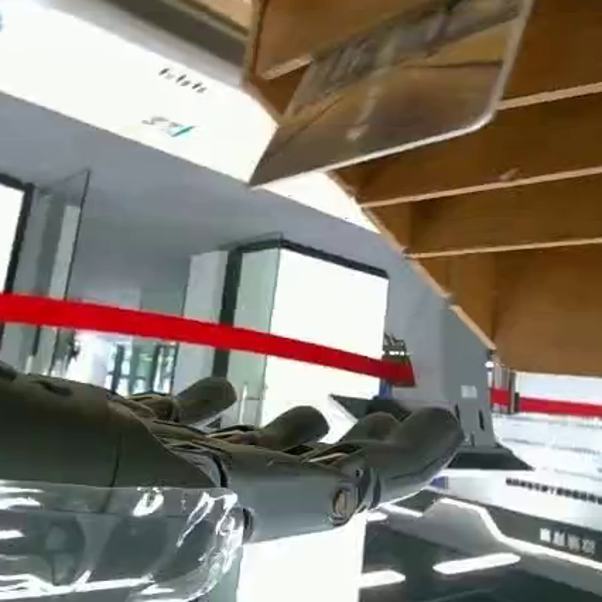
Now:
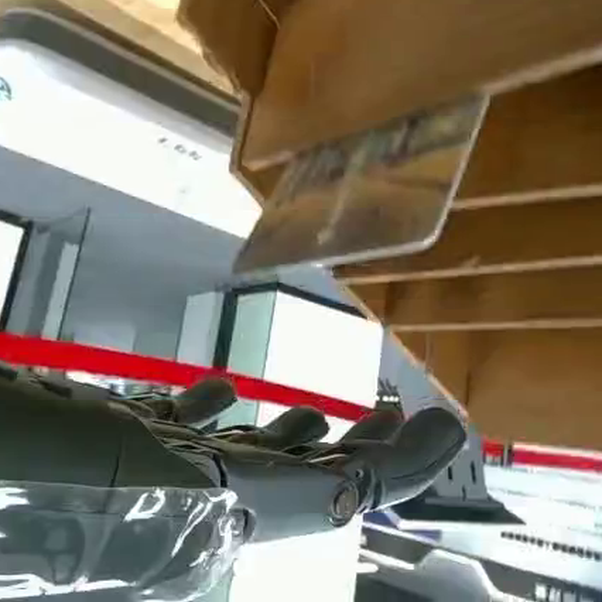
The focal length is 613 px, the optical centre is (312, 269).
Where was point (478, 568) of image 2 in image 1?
[484, 514]
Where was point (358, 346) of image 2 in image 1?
[363, 302]
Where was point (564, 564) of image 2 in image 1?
[568, 508]
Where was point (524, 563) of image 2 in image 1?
[530, 508]
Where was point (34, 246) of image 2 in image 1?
[36, 210]
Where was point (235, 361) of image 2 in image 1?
[241, 316]
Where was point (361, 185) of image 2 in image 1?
[393, 77]
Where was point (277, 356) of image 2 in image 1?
[283, 312]
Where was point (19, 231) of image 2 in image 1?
[19, 194]
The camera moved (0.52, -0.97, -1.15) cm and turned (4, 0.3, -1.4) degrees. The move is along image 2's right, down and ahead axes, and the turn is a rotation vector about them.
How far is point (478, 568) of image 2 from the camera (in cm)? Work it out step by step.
Match in image 1: (484, 514)
Lens distortion: small
Without the rotation = (484, 514) rotated by (-4, -0.3, 1.4) degrees = (479, 569)
Disparity in x = 479 − 478 = 1 px, too small to triangulate
Depth ≈ 813.9 cm
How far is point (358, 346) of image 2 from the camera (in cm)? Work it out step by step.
Match in image 1: (363, 302)
Lens distortion: small
Without the rotation = (363, 302) rotated by (-4, -0.3, 1.4) degrees = (359, 346)
Disparity in x = 359 − 358 = 1 px, too small to triangulate
Depth ≈ 414.2 cm
